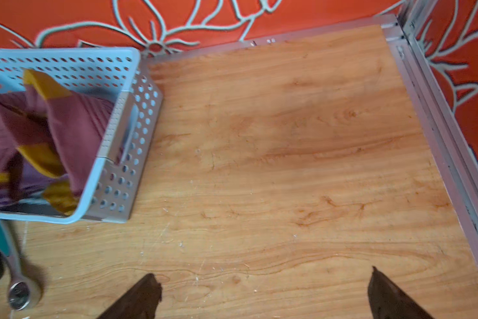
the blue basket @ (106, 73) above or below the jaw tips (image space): above
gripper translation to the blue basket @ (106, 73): 24 cm to the left / 5 cm up / 28 cm forward
